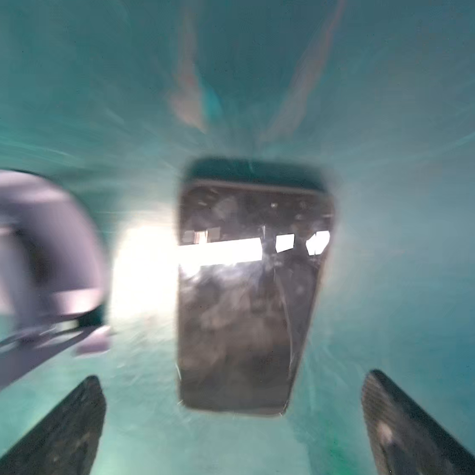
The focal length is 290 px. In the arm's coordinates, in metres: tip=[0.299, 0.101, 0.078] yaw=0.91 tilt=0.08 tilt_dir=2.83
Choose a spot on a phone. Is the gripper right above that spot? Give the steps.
Phone: pixel (249, 300)
Spot straight below the gripper: (228, 297)
Error right in the image ≈ 0.011 m
Error up in the image ≈ -0.001 m
Image right, in the arm's axes = (cos(yaw), sin(yaw)) = (cos(0.91), sin(0.91)) = (0.614, 0.790)
Image up, in the arm's axes = (-sin(yaw), cos(yaw)) = (-0.790, 0.614)
Move = error right × image right + error up × image up = 0.011 × (0.614, 0.790) + (-0.001) × (-0.790, 0.614) = (0.008, 0.008) m
Goal = tip + move = (0.299, 0.101) + (0.008, 0.008) = (0.307, 0.109) m
Length of the move = √(0.008² + 0.008²) = 0.011 m
Lined up (within 0.02 m)? 0.011 < 0.02, so yes
